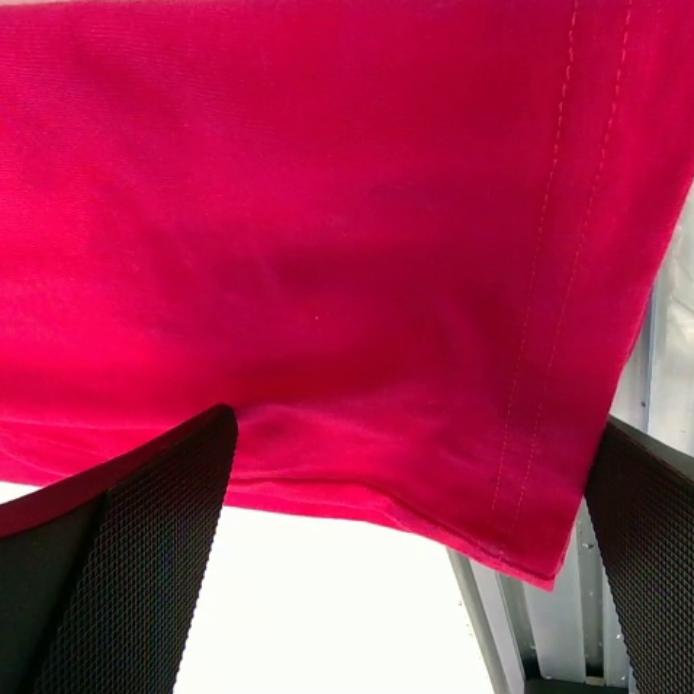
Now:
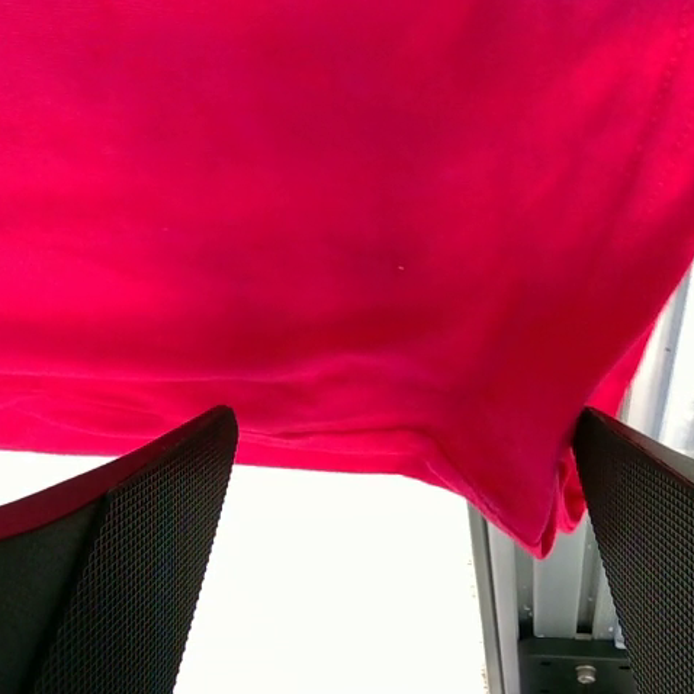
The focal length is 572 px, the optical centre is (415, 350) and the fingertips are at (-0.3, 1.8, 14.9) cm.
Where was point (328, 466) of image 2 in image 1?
[293, 510]
